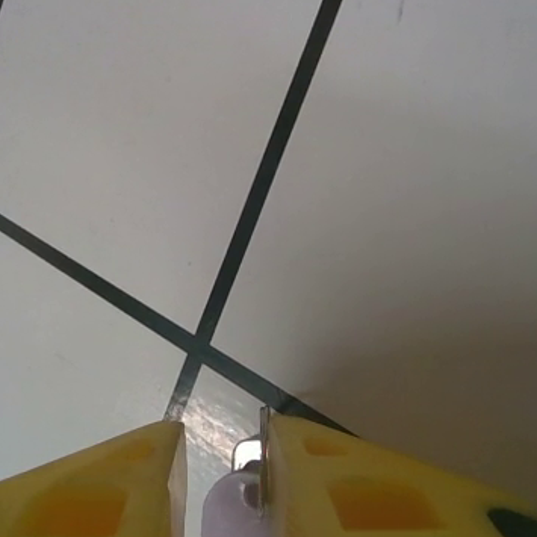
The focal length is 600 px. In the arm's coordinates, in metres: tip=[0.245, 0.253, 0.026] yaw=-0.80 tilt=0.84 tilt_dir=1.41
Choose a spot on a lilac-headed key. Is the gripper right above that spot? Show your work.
Lilac-headed key: at (233, 528)
Where the gripper would land: (276, 436)
Gap right in the picture ≈ -0.009 m
Gap up in the picture ≈ -0.016 m
Picture right, in the arm's axes = (cos(yaw), sin(yaw)) = (cos(-0.80), sin(-0.80)) = (0.697, -0.717)
Picture up, in the arm's axes = (-sin(yaw), cos(yaw)) = (0.717, 0.697)
Move = gap right × picture right + gap up × picture up = -0.009 × (0.697, -0.717) + (-0.016) × (0.717, 0.697) = (-0.018, -0.005) m
Goal = tip + move = (0.245, 0.253) + (-0.018, -0.005) = (0.227, 0.248) m
Length of the move = √((-0.018)² + (-0.005)²) = 0.019 m
Lined up (within 0.02 m)? 0.019 < 0.02, so yes
